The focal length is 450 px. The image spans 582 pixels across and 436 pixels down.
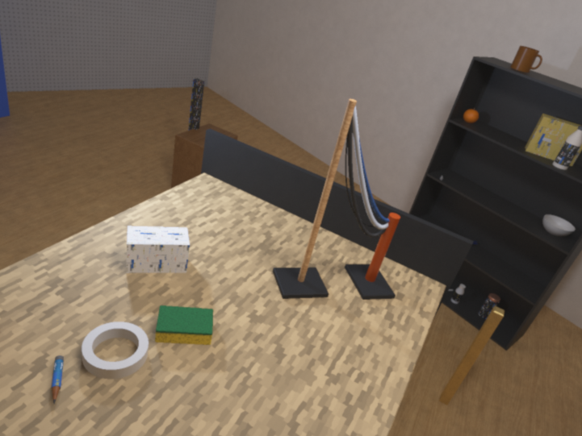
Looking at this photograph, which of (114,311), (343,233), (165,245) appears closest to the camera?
(114,311)

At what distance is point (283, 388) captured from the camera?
81.1 cm

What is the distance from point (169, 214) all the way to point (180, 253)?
245mm

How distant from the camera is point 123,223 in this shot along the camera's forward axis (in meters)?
1.124

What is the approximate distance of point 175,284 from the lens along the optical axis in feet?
3.217

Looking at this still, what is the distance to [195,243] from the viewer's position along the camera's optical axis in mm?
1117

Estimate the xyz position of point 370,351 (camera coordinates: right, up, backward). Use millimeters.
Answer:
(164, -277, -931)

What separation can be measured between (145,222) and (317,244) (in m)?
0.451

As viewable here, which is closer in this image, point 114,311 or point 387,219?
point 114,311

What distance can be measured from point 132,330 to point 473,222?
2.157 meters

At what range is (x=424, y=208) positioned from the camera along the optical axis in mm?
2663

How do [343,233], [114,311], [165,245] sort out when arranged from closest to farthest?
[114,311] → [165,245] → [343,233]

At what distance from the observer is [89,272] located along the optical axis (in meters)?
0.954

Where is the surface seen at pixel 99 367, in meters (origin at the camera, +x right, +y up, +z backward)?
(-0.313, -0.246, -0.740)

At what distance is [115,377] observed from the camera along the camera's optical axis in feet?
2.472

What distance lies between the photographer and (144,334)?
2.684ft

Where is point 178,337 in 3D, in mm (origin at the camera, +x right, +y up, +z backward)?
(-207, -221, -835)

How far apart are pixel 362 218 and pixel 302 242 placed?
0.175 metres

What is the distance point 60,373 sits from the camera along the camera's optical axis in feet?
2.393

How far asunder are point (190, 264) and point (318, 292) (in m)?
0.301

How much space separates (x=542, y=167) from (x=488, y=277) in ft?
2.210

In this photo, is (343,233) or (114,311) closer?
(114,311)
